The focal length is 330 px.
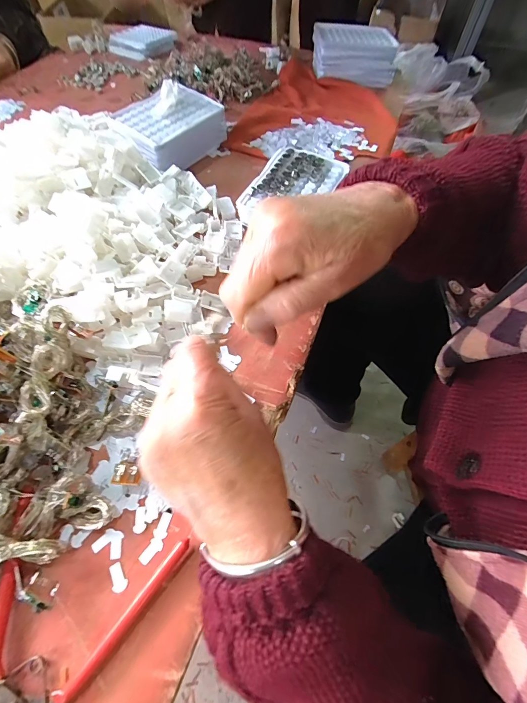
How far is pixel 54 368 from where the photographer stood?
0.254 m

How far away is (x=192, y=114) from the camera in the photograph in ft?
1.440

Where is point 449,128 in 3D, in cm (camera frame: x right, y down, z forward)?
(71.0, -85.1, 127.9)

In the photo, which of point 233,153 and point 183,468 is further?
point 233,153

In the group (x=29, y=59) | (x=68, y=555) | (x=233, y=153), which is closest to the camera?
(x=68, y=555)

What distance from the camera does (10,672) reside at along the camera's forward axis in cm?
19.4

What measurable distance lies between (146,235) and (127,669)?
347 mm

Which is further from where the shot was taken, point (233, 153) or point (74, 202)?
point (233, 153)

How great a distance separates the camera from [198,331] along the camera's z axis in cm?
30.6

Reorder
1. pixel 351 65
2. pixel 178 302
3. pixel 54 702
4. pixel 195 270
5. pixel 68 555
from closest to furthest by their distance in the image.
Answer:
pixel 54 702, pixel 68 555, pixel 178 302, pixel 195 270, pixel 351 65

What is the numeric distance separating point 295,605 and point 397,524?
2.210 feet

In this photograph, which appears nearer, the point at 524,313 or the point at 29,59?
the point at 524,313

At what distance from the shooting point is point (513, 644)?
17.1 cm

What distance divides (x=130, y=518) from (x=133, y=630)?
0.066 metres

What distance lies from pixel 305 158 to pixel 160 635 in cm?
48.3

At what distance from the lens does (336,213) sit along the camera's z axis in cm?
17.8

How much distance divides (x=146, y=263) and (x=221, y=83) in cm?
42.5

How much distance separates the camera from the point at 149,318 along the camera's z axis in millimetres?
305

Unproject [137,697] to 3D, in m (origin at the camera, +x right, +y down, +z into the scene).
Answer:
(-0.075, 0.205, 0.191)

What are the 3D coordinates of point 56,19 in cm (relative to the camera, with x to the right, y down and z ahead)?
(-90.7, -145.3, 144.7)

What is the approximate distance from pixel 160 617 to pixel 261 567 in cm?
10.6

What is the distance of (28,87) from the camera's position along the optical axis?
0.599 m

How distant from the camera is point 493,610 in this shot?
0.186 meters
